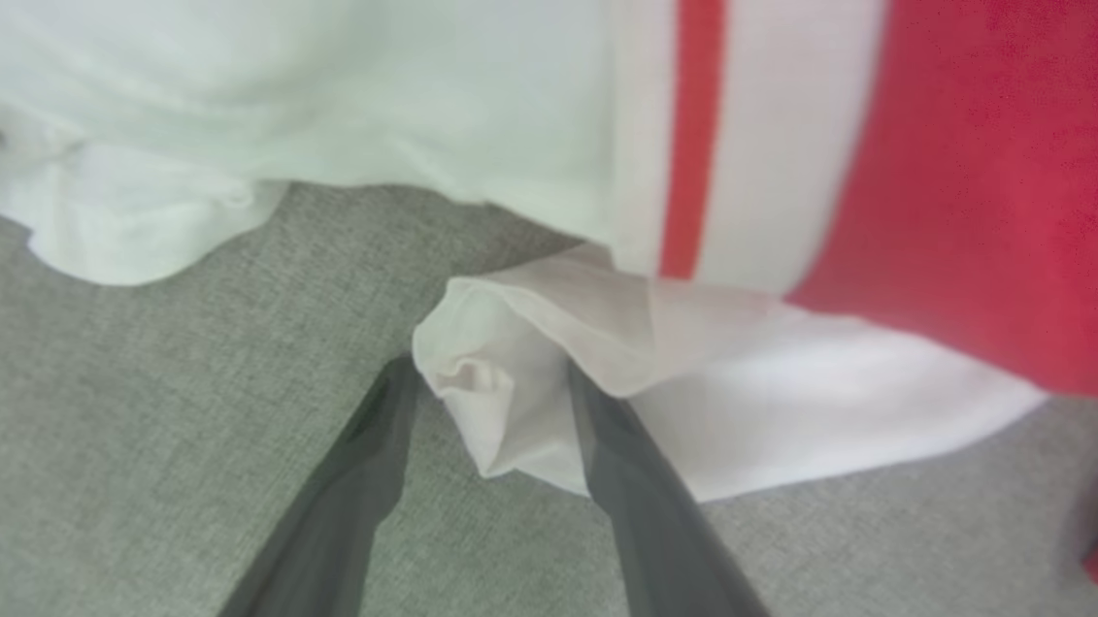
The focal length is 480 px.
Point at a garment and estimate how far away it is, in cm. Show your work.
Position in the image: (783, 394)
Opposite edges: (413, 338), (974, 441)
Apparent size = √((974 − 413)² + (441 − 338)²) = 570 px
Actual size ≈ 11.4 cm
Distance = focal length × actual size ÷ apparent size = 480 × 11.4 ÷ 570 = 9.6 cm
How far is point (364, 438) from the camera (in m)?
0.08
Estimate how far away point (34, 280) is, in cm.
9.2
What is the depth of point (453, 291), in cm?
8.7
